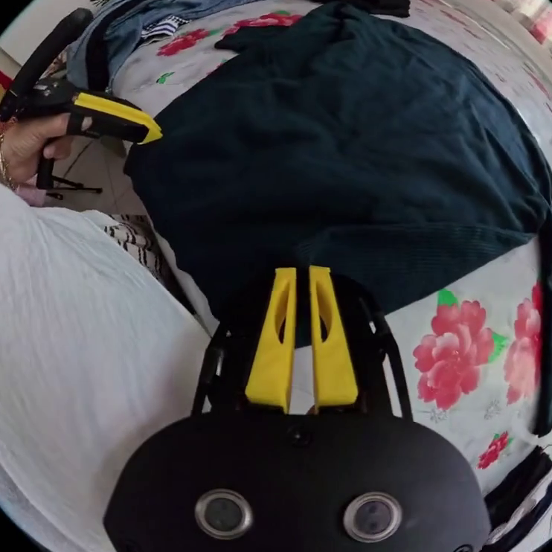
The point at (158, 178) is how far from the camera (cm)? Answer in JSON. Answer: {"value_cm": 21.4}
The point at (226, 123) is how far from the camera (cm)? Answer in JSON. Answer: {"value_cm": 19.9}
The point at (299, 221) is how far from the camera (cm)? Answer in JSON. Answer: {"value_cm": 18.9}
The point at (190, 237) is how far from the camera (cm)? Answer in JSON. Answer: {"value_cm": 20.7}
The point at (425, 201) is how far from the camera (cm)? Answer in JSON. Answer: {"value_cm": 17.6}
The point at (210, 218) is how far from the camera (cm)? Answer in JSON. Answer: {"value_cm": 20.0}
